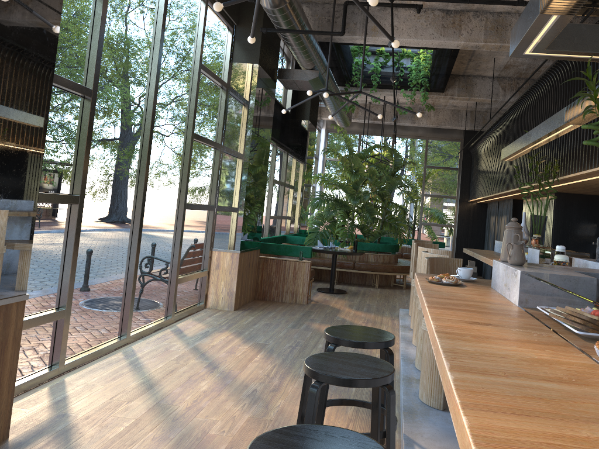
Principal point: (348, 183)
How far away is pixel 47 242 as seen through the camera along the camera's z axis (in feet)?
12.1

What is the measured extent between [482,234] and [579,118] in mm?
10480

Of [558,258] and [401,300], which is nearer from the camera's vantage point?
[558,258]

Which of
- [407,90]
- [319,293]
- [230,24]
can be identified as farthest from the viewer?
[407,90]

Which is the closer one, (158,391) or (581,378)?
(581,378)

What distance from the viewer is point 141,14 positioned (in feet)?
15.4

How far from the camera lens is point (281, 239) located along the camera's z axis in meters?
10.3

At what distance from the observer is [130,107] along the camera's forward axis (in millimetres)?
4634

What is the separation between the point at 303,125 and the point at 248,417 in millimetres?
8007

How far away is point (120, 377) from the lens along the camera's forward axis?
393 centimetres

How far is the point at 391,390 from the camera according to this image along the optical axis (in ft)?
7.24

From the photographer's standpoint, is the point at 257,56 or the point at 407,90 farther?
the point at 407,90

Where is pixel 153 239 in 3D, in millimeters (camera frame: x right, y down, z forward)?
(-1993, 582, 5296)

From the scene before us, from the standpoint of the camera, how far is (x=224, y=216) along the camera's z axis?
6841 mm

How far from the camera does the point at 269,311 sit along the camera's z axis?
273 inches

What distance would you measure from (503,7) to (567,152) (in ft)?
7.77

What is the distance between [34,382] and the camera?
3.58 m

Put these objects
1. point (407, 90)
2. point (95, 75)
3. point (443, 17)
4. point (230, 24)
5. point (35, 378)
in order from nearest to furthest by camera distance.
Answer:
point (35, 378)
point (95, 75)
point (230, 24)
point (443, 17)
point (407, 90)

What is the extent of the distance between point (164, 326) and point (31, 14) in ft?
12.3

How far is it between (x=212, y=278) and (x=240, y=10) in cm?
361

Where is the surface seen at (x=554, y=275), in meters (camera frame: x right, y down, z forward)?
(0.83, 0.38, 2.11)

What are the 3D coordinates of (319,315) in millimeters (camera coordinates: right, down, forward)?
(-388, 1772, 6914)

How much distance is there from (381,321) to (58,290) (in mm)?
4128
